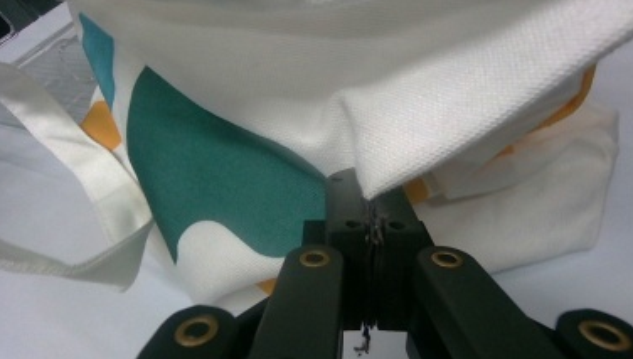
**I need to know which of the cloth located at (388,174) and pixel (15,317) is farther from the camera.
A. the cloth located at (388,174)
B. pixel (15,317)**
B

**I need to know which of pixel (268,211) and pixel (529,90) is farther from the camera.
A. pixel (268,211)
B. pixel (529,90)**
A

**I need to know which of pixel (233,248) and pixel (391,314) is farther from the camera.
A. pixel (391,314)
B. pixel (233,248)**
B

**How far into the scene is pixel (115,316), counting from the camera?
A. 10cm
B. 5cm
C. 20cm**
C

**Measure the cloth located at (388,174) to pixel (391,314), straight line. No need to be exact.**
3cm

